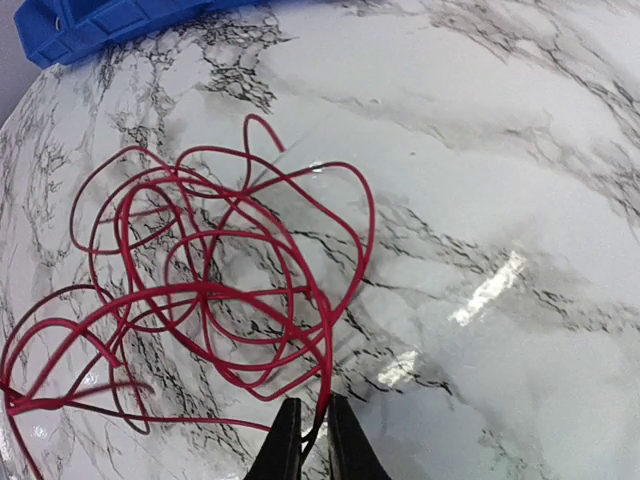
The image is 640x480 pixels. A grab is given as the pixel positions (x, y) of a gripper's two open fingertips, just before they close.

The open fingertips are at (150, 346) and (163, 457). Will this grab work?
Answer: No

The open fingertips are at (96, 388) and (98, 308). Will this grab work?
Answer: Yes

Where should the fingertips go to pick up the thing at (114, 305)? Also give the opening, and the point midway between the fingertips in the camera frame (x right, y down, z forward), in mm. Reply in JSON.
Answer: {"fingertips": [[107, 316], [108, 370]], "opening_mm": 27, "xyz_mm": [-98, 50, 140]}

